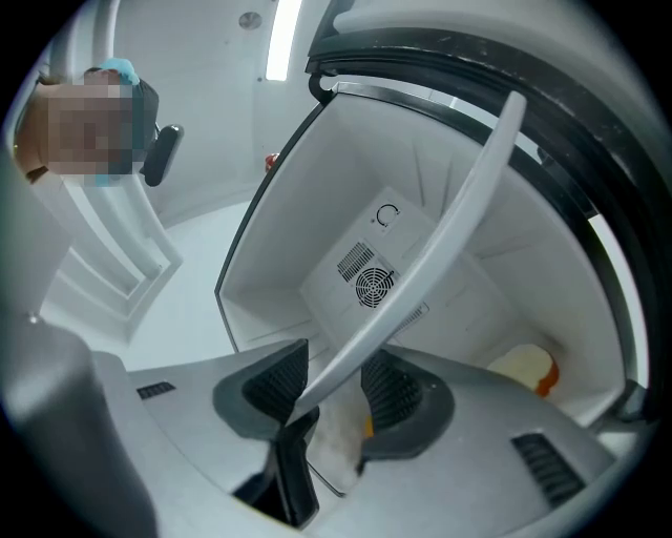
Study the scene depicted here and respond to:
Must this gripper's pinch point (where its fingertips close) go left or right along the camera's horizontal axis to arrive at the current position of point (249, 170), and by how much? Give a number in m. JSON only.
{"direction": "left", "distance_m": 1.154}

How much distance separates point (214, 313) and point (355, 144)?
0.967 metres

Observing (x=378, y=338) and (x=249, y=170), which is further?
(x=249, y=170)

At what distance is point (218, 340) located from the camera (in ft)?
2.092

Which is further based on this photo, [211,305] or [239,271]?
[211,305]

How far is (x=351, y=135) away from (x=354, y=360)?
25.1 cm

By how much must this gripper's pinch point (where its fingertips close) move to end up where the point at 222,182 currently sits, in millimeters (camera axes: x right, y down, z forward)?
(-1478, -1145, 1520)

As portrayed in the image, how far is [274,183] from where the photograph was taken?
0.622 feet

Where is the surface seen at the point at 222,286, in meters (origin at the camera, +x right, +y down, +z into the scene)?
(-0.223, 0.036, 0.265)

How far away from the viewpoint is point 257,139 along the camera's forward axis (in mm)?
1499

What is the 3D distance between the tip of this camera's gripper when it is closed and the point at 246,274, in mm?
237

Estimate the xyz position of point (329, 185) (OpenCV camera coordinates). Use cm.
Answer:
(-1.4, -13.1, 23.7)

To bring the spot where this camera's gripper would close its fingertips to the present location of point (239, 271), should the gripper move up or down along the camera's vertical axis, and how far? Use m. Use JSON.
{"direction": "up", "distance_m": 0.046}

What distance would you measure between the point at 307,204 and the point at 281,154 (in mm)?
84

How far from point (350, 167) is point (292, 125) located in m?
2.213

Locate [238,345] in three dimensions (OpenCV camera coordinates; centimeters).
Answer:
(-17.1, 13.5, 23.3)

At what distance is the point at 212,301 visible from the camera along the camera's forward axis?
2.486ft

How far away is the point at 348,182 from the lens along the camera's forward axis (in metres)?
0.250

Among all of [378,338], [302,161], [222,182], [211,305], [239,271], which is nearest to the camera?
[378,338]

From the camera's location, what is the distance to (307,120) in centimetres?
15.6

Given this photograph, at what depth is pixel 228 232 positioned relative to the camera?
1.134 metres

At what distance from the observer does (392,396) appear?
6.4 centimetres

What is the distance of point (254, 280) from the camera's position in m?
0.294

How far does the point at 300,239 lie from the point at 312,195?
84 millimetres

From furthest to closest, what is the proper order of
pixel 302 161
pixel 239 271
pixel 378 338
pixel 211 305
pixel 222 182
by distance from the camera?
1. pixel 222 182
2. pixel 211 305
3. pixel 239 271
4. pixel 302 161
5. pixel 378 338

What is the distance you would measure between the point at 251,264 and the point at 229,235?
113.8 centimetres

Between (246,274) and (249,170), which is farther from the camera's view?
(249,170)
